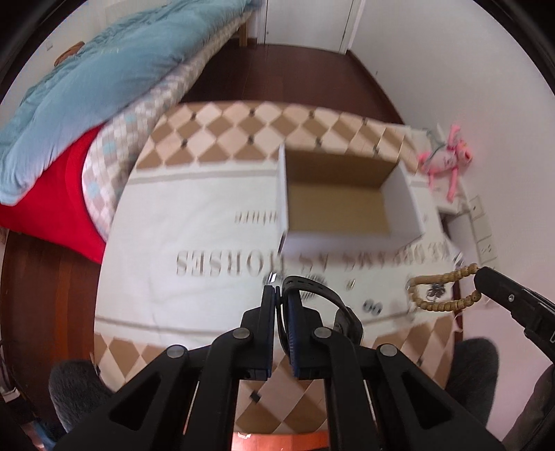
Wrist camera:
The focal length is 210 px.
(1) Give me the depth of the point at 325,411.
A. 0.197 m B. 0.126 m
Solution: A
(2) how far away is the checkered tablecloth near 180,243 from the point at 371,263
A. 0.424 m B. 0.681 m C. 0.264 m D. 1.096 m
Solution: C
(3) Q: distance between the point at 163,134 and the point at 350,342?
A. 0.211 m B. 0.438 m
Solution: B
(4) Check: the checkered tablecloth near 180,243 nearer than 0.4 m to camera?
A. No B. Yes
Solution: B
(5) Could you work out the distance between the point at 366,318 and the point at 198,123?
A. 0.438 m B. 0.753 m C. 0.255 m
Solution: A
(6) Say which is nearer to the lens: the point at 163,134 or the point at 366,318.
A. the point at 366,318 B. the point at 163,134
Solution: A
(7) The point at 350,342 is how far from the camera?
A. 0.047 m B. 0.070 m
Solution: B
(8) I'd like the distance from the camera to the point at 198,123.
A. 0.351 m B. 1.284 m C. 0.671 m
Solution: A
